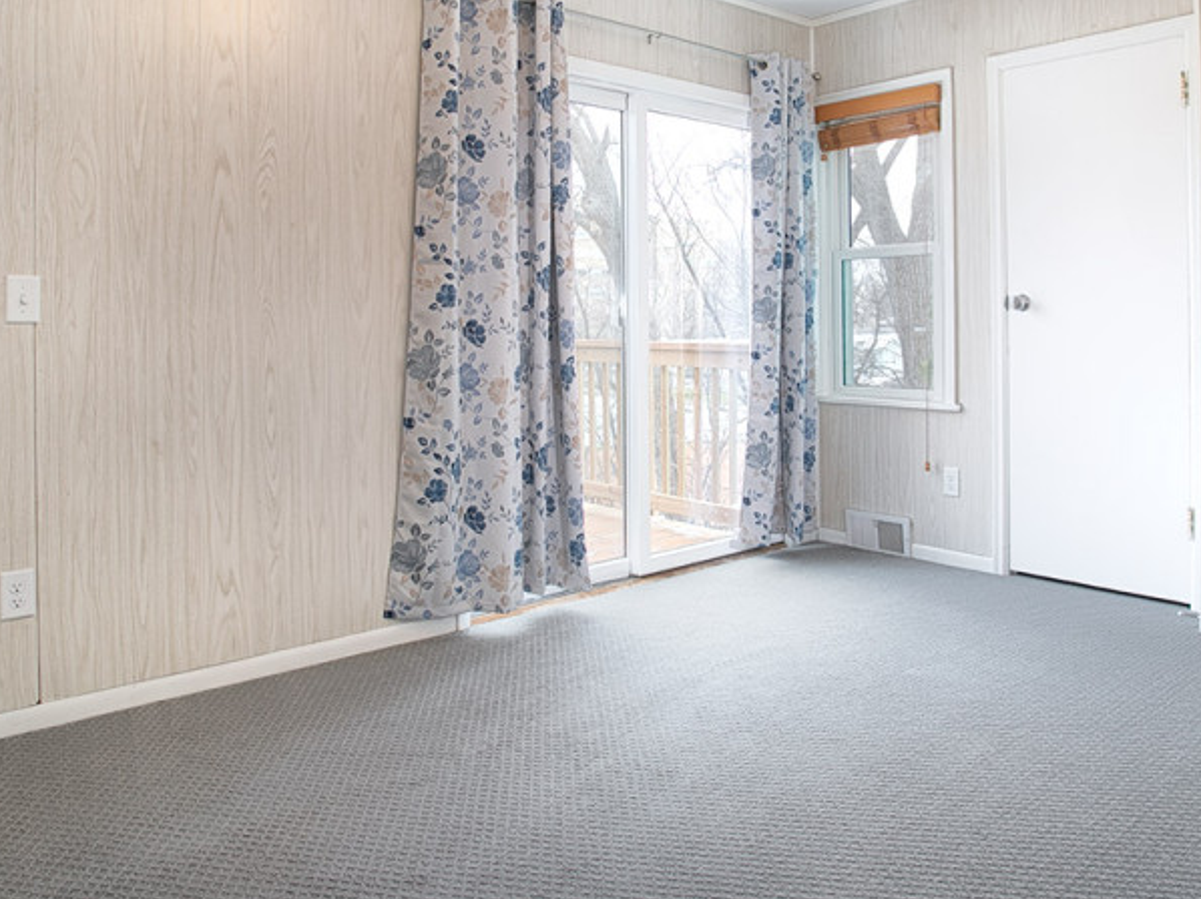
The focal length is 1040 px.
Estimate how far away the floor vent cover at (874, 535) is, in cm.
446.7
